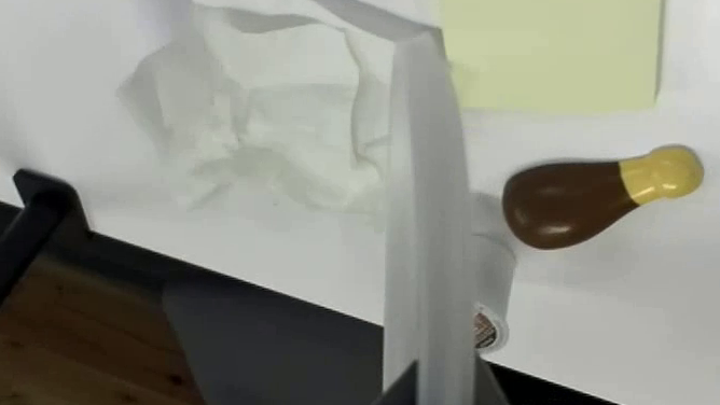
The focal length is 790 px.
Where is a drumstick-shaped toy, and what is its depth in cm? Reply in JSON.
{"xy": [566, 205], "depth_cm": 35.1}
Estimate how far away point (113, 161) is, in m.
0.478
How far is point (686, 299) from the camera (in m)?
0.395
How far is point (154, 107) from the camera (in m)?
0.383
